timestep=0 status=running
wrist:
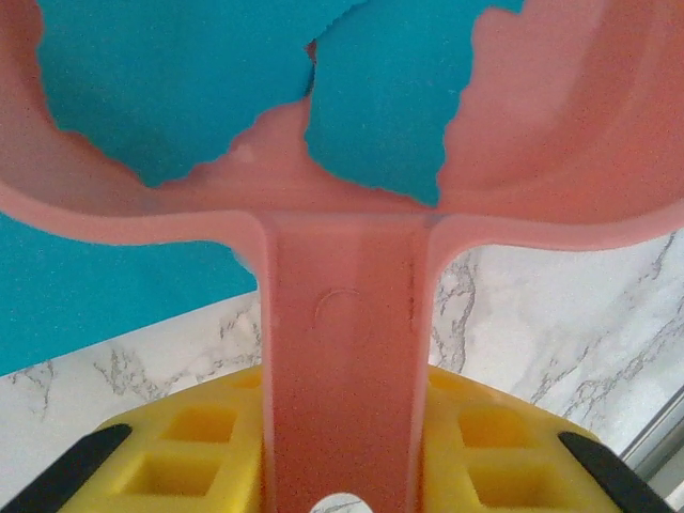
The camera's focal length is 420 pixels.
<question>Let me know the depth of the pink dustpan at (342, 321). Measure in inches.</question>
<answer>Approx. 2.2 in.</answer>
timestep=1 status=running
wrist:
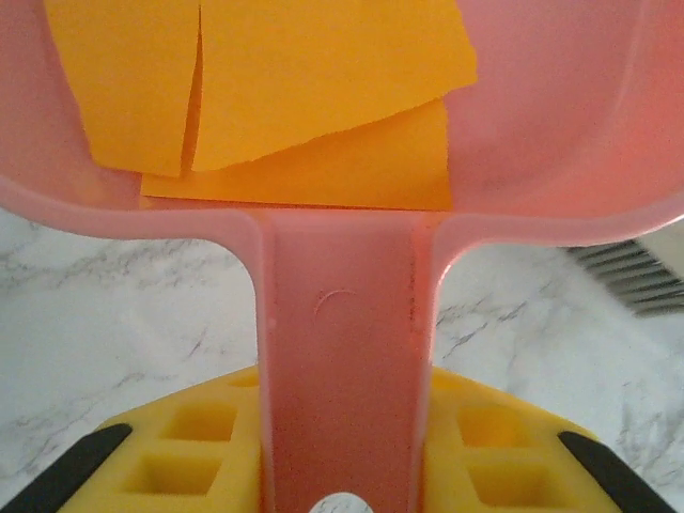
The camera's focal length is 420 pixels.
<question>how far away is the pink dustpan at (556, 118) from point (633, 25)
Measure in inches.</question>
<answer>Approx. 1.0 in.</answer>
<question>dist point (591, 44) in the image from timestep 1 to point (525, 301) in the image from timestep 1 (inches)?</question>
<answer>Approx. 10.5 in.</answer>
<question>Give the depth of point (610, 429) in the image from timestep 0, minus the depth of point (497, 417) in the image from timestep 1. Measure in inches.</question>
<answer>3.3 in.</answer>
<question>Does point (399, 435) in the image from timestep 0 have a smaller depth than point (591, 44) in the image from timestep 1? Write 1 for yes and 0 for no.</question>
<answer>1</answer>
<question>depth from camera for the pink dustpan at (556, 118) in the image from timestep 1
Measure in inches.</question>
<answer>Approx. 3.9 in.</answer>
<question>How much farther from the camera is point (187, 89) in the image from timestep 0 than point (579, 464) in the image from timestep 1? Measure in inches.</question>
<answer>1.2 in.</answer>
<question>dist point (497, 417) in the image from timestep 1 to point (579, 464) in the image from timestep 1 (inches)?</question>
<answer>Approx. 0.6 in.</answer>
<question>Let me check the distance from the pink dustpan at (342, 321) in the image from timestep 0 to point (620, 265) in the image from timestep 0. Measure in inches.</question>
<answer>Approx. 4.3 in.</answer>
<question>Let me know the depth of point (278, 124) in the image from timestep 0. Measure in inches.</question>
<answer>Approx. 3.8 in.</answer>
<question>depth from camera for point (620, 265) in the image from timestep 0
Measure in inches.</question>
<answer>Approx. 5.0 in.</answer>
